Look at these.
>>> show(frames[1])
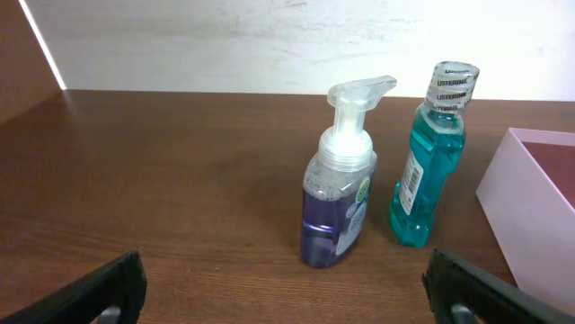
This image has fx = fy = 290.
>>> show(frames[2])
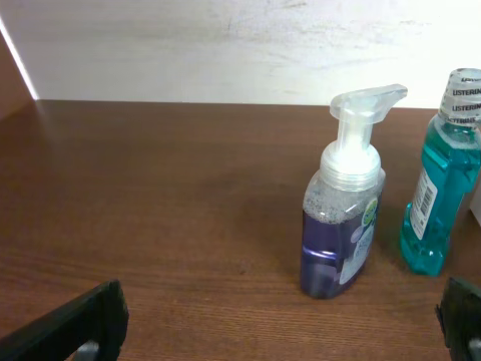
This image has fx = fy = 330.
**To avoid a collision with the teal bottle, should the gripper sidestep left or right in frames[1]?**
left

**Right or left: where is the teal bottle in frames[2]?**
right

